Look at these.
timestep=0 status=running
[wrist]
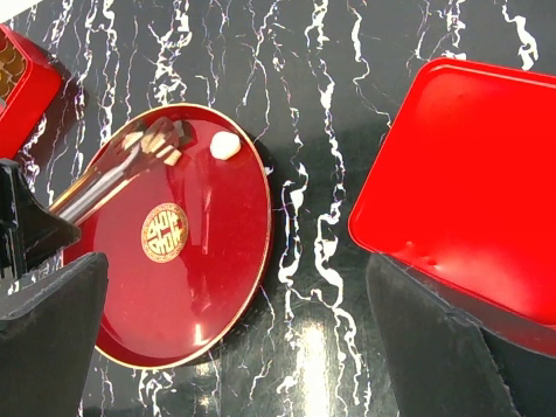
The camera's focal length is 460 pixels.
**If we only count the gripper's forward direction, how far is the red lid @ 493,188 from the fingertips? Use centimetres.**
~16.6 centimeters

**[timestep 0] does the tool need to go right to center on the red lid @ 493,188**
Yes

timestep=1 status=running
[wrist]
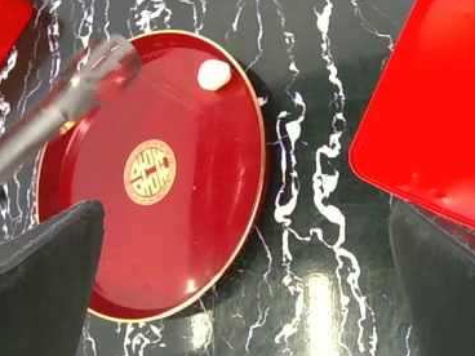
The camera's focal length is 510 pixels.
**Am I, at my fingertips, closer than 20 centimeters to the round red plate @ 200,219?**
No

